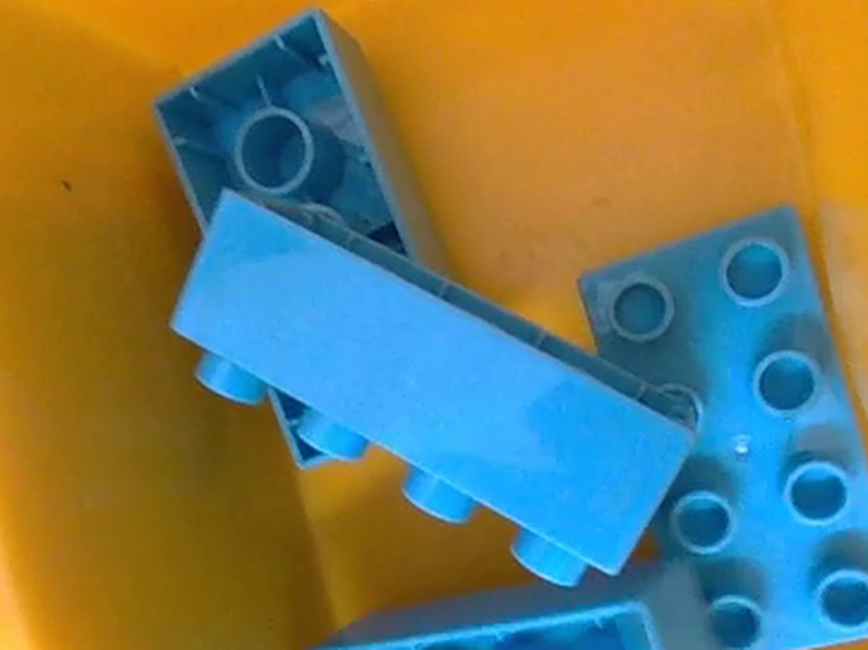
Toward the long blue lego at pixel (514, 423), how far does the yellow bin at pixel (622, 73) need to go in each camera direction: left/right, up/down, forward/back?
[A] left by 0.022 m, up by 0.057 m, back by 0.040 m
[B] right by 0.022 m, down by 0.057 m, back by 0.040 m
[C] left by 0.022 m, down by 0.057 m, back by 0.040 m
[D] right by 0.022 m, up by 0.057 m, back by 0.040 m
[C] left by 0.022 m, down by 0.057 m, back by 0.040 m

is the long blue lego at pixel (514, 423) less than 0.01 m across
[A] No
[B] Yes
[A] No

